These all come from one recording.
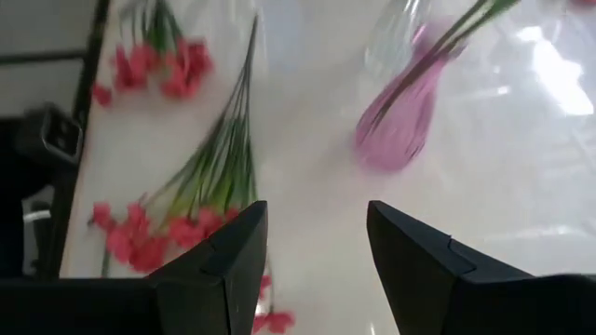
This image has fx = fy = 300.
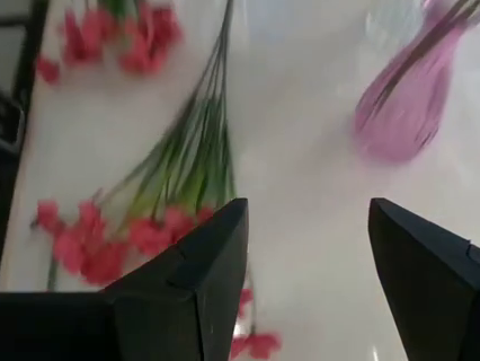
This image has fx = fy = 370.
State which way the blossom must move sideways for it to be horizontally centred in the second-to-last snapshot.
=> Right
